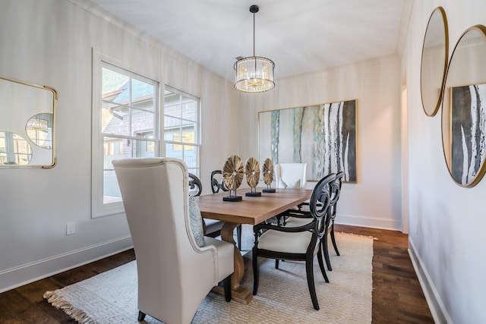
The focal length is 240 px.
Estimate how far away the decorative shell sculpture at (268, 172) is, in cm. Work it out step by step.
Opposite edges: (268, 157), (268, 187)
Physical size ≈ 33.8 cm
Apparent size = 187 − 157 = 30 px
Depth = focal length × physical size ÷ apparent size = 240 × 33.8 ÷ 30 = 270.4 cm
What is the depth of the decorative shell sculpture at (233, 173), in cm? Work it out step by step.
Opposite edges: (232, 155), (234, 191)
Physical size ≈ 31.9 cm
Apparent size = √((234 − 232)² + (191 − 155)²) = 36 px
Depth = focal length × physical size ÷ apparent size = 240 × 31.9 ÷ 36 = 212.7 cm
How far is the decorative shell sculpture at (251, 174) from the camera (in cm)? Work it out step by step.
Opposite edges: (251, 157), (254, 188)
Physical size ≈ 31.3 cm
Apparent size = √((254 − 251)² + (188 − 157)²) = 31 px
Depth = focal length × physical size ÷ apparent size = 240 × 31.3 ÷ 31 = 242.3 cm
